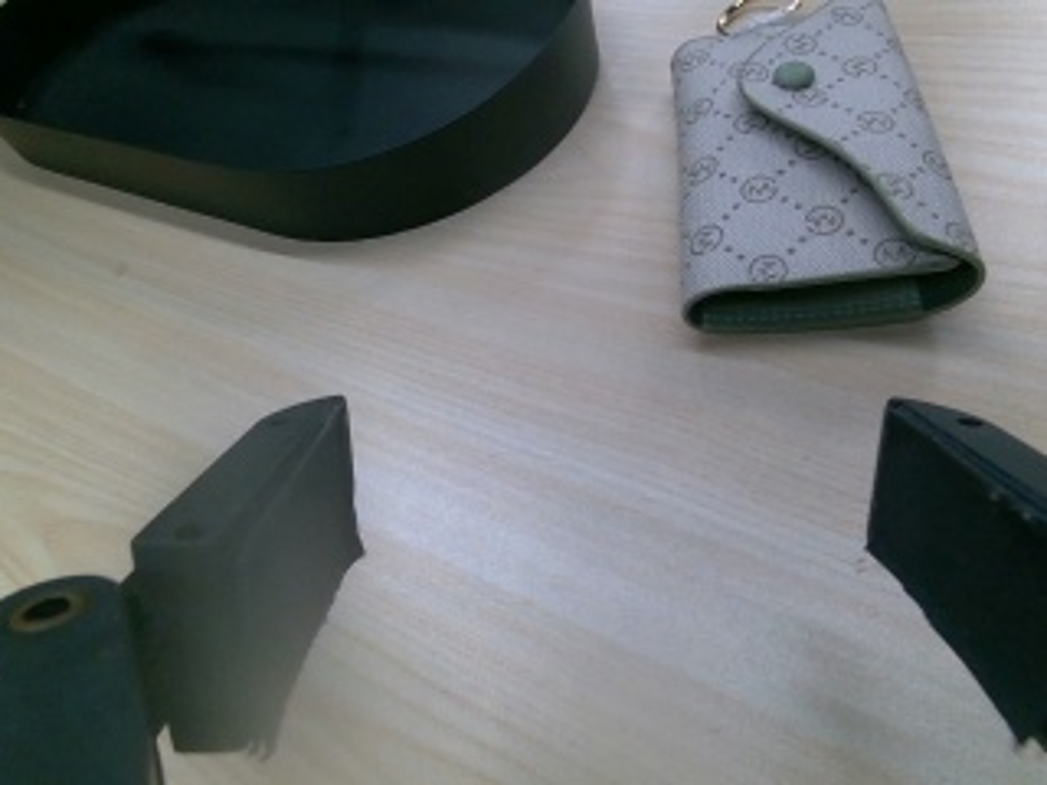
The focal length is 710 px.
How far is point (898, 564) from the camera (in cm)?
9.3
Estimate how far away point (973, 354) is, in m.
0.16
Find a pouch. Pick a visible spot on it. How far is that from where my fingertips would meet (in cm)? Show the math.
Where the fingertips would meet: pixel (604, 433), depth: about 11.2 cm
Pouch: pixel (813, 165), depth: about 17.4 cm
Ahead = object depth - fingertip depth = 17.4 - 11.2 = 6.2 cm
Right of the fingertips: about 5.6 cm
Down from the fingertips: about -6.2 cm
Distance = sqrt(ahead^2 + right^2 + down^2) = sqrt(6.2^2 + 5.6^2 + (-6.2)^2) = 10.4 cm
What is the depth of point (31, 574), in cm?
18.3
